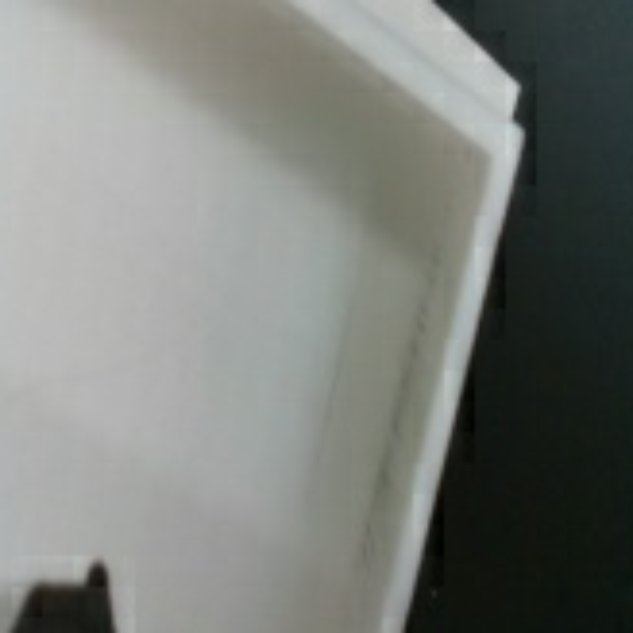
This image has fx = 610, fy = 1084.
What's the 3D distance pixel (611, 36) to pixel (310, 237)?
A: 13 cm
B: 3 cm
C: 5 cm
D: 8 cm
=> A
Not the pixel distance, the real one: how far is pixel (441, 21) from pixel (306, 283)?
A: 8 cm
B: 5 cm
=> A
Find the depth of pixel (607, 194).
A: 23 cm
B: 38 cm
=> A
camera to pixel (333, 596) longer than camera to pixel (611, 36)?
A: No
B: Yes
=> A
How much distance separates the camera from pixel (310, 237)?
A: 44 cm
B: 17 cm
C: 11 cm
D: 27 cm
=> B
Pixel (441, 21) farther than pixel (306, 283) by?
A: 4 cm
B: 9 cm
=> A
